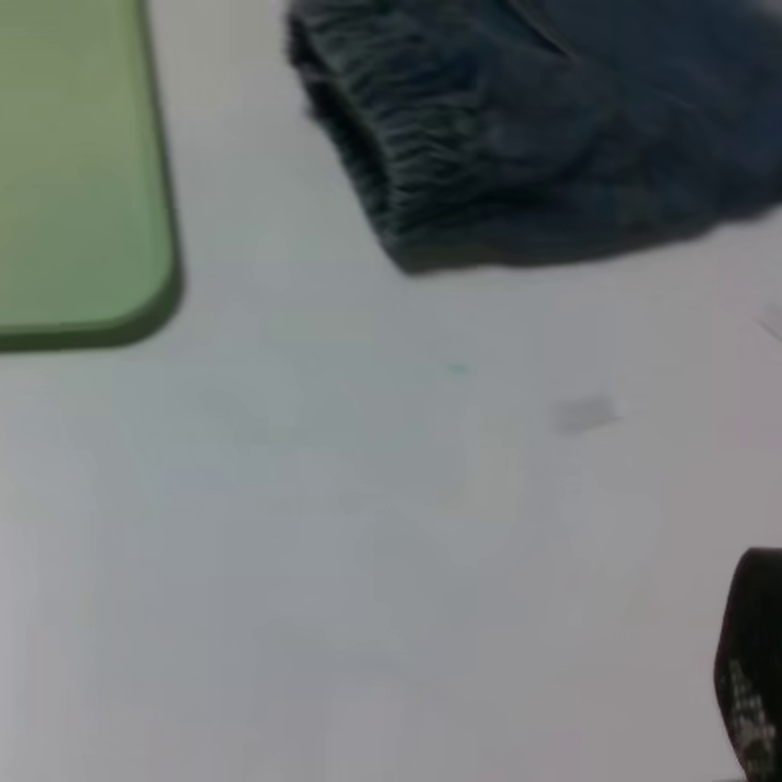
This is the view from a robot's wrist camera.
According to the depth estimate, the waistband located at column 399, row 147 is thirty-nine centimetres from the camera.
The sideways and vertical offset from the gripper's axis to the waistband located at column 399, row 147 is five centimetres right and one centimetre up.
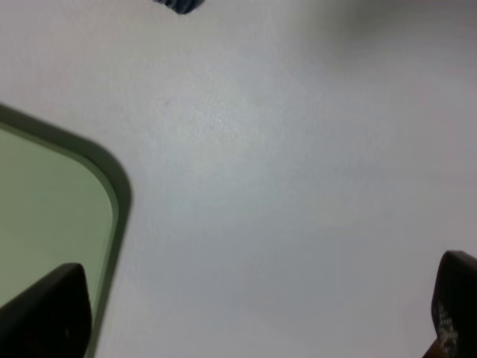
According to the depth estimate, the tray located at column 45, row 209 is thirty centimetres from the camera.
